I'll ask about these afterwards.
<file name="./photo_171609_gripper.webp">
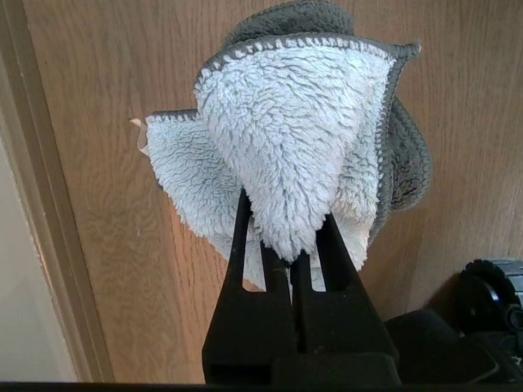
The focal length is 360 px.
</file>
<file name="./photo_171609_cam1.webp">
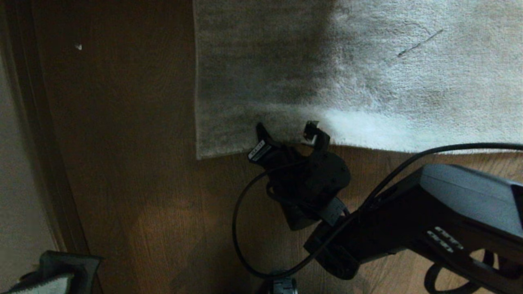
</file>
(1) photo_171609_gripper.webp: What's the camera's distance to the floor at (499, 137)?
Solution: 46.4 cm
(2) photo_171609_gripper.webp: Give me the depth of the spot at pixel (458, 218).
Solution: 51.0 cm
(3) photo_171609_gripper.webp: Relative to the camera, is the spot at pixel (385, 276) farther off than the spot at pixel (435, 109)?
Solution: Yes
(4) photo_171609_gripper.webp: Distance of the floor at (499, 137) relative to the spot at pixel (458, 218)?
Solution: 12.0 cm
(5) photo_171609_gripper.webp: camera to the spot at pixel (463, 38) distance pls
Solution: 41.5 cm
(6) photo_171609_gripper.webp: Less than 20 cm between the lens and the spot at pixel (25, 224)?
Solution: No
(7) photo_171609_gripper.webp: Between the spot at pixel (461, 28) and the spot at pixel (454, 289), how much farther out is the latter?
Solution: 15.1 cm
